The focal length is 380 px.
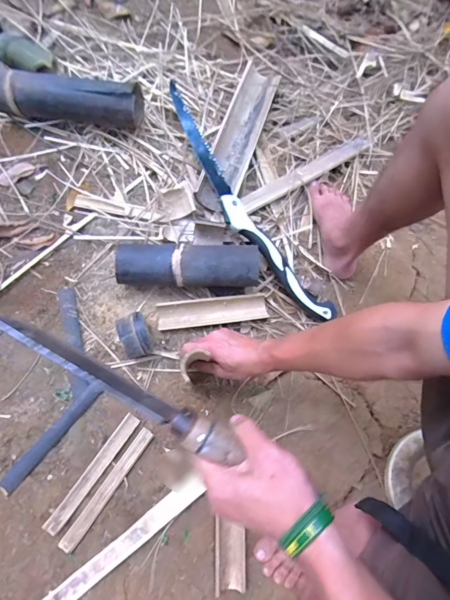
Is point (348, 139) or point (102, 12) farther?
point (102, 12)

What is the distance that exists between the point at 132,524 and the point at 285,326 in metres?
0.46

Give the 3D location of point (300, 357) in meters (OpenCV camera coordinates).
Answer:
(0.101, 0.078, 0.505)

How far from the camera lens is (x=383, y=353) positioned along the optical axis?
0.40m

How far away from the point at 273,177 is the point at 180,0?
0.61m

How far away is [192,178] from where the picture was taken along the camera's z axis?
0.82 m

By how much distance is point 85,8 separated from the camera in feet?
3.23

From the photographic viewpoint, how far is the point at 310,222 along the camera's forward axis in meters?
0.84

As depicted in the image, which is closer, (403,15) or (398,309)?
(398,309)

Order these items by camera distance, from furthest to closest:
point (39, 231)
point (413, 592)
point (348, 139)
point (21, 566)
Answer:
point (348, 139), point (39, 231), point (21, 566), point (413, 592)

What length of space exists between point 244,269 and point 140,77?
0.56 meters

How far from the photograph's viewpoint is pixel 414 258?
0.84m

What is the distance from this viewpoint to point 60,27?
3.081 ft

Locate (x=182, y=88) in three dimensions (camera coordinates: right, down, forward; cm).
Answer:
(-10.0, -50.0, 89.0)

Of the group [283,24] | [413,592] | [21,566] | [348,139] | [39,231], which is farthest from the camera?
[283,24]

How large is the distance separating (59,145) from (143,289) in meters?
0.39

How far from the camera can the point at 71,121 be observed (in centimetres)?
85.7

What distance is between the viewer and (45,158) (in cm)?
83.8

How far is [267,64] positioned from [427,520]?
0.99m

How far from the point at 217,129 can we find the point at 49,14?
0.56 m

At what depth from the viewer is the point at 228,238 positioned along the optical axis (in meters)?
0.81

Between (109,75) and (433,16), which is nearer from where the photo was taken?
(109,75)

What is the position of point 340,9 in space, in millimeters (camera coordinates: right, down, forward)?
(304, -764, 991)
